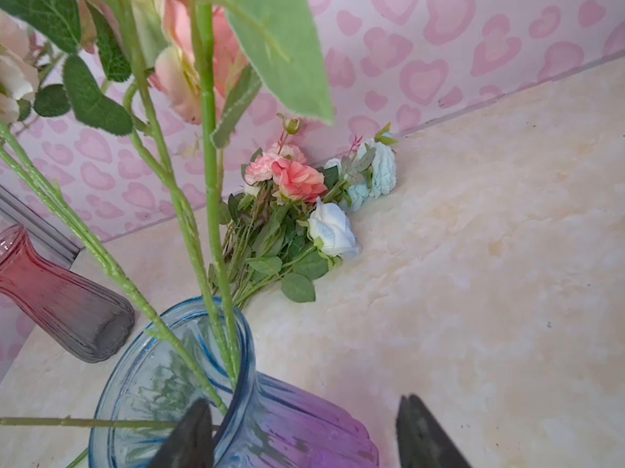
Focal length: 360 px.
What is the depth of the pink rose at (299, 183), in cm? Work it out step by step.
Real size ≈ 7.9 cm
Opposite edges: (271, 172), (322, 192)
Size in the image = √((322 - 271)² + (192 - 172)²) = 55 px
Depth = focal length · real size / size in the image = 360 · 7.9 / 55 = 51.7 cm
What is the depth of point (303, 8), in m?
0.07
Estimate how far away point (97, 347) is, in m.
0.56
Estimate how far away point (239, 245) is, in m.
0.54
